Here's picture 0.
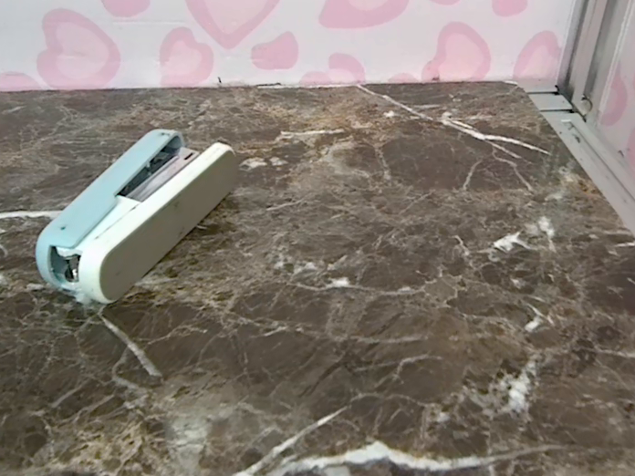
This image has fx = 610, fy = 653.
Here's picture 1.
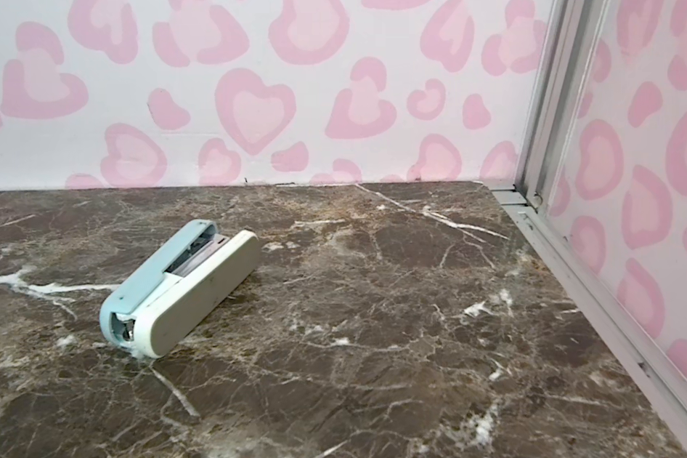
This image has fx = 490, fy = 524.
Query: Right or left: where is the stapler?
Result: left
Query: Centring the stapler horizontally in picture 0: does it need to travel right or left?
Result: right
